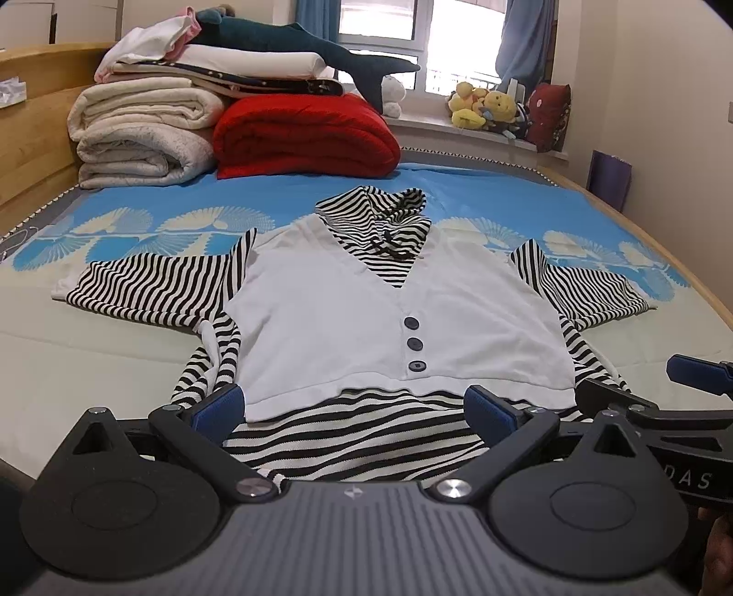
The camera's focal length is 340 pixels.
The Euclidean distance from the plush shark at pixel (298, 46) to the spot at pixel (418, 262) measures 92.1 centimeters.
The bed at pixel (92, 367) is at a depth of 33.5 centimeters.
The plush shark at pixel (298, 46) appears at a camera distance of 89.8 centimeters.
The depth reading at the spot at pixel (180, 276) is 48.2 centimeters.
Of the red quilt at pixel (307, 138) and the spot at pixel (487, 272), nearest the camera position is the spot at pixel (487, 272).
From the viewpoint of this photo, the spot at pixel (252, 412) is 29.6 centimeters away.
